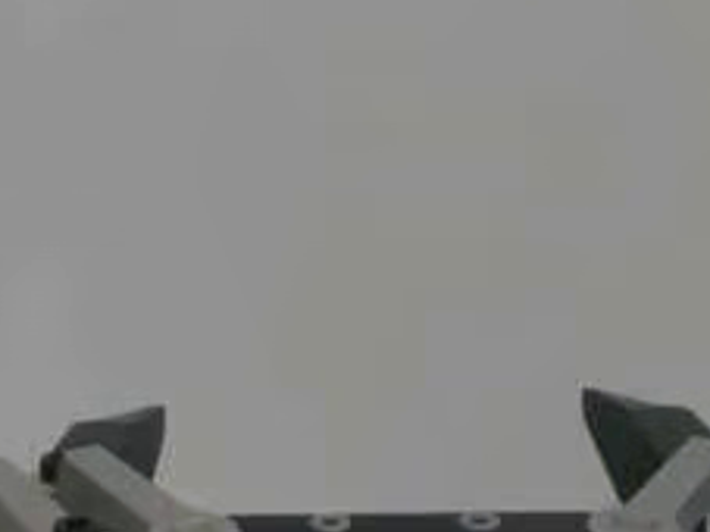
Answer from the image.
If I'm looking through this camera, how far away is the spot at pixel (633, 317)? The camera is 0.481 meters from the spot at pixel (633, 317).
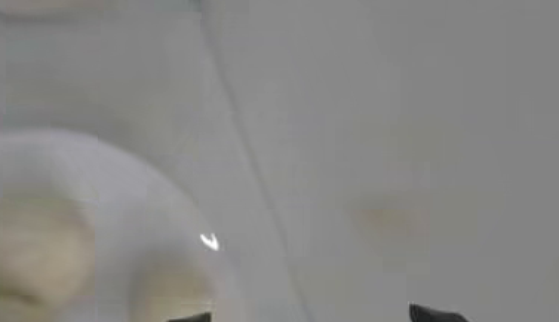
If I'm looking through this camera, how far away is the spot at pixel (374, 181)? The camera is 0.552 meters from the spot at pixel (374, 181).
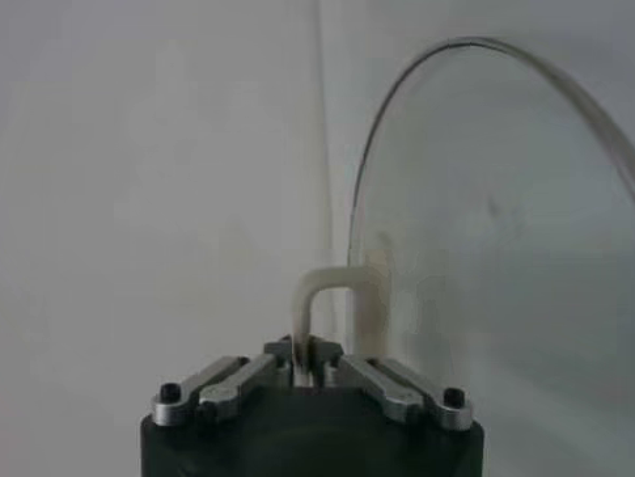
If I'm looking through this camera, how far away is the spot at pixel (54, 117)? The camera is 0.394 meters from the spot at pixel (54, 117).
